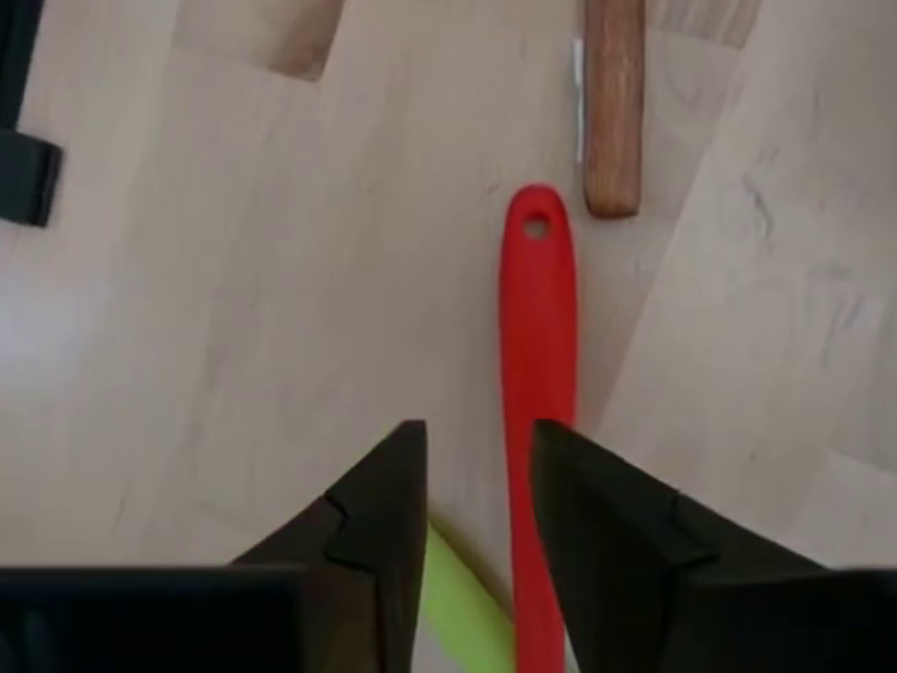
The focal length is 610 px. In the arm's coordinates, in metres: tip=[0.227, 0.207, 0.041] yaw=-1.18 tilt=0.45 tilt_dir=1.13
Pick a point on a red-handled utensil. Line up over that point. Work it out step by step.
Red-handled utensil: at (539, 356)
Spot straight below the gripper: (508, 417)
Error right in the image ≈ 0.007 m
Error up in the image ≈ 0.014 m
Image right, in the arm's axes = (cos(yaw), sin(yaw)) = (cos(-1.18), sin(-1.18)) = (0.381, -0.925)
Image up, in the arm's axes = (-sin(yaw), cos(yaw)) = (0.925, 0.381)
Move = error right × image right + error up × image up = 0.007 × (0.381, -0.925) + 0.014 × (0.925, 0.381) = (0.016, -0.001) m
Goal = tip + move = (0.227, 0.207) + (0.016, -0.001) = (0.243, 0.206) m
Distance to move = √(0.016² + (-0.001)²) = 0.016 m
Lined up before the move (within 0.02 m)? 0.016 < 0.02, so yes
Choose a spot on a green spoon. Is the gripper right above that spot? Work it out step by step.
Green spoon: at (460, 584)
Spot straight below the gripper: (508, 417)
Error right in the image ≈ -0.010 m
Error up in the image ≈ -0.041 m
Image right, in the arm's axes = (cos(yaw), sin(yaw)) = (cos(-1.18), sin(-1.18)) = (0.381, -0.925)
Image up, in the arm's axes = (-sin(yaw), cos(yaw)) = (0.925, 0.381)
Move = error right × image right + error up × image up = -0.010 × (0.381, -0.925) + (-0.041) × (0.925, 0.381) = (-0.042, -0.006) m
Goal = tip + move = (0.227, 0.207) + (-0.042, -0.006) = (0.185, 0.201) m
Distance to move = √((-0.042)² + (-0.006)²) = 0.042 m
Lined up (within 0.02 m)? 0.042 ≥ 0.02, so no
